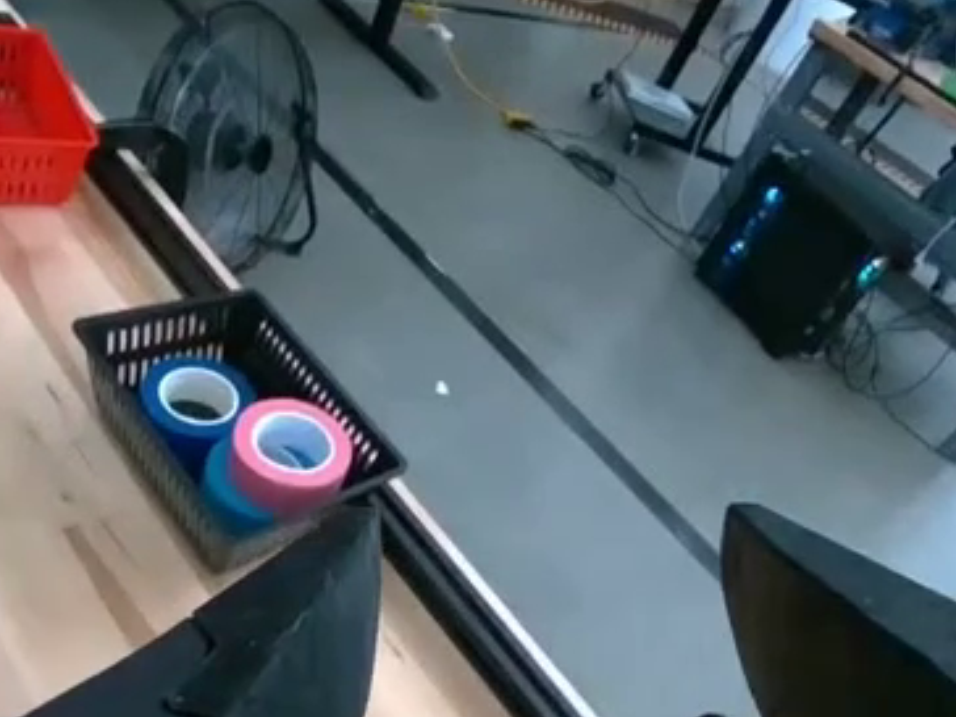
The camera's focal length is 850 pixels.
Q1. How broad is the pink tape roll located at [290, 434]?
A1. 5.8cm

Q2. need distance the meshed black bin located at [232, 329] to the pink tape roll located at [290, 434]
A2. 9.3cm

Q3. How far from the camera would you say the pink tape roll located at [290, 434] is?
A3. 45.4cm

